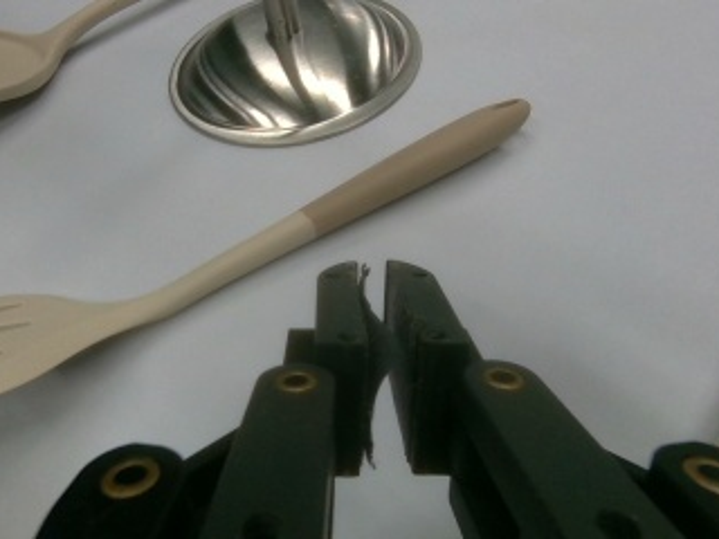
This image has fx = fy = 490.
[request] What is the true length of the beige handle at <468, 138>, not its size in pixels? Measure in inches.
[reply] 4.3
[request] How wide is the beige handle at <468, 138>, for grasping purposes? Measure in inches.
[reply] 0.7
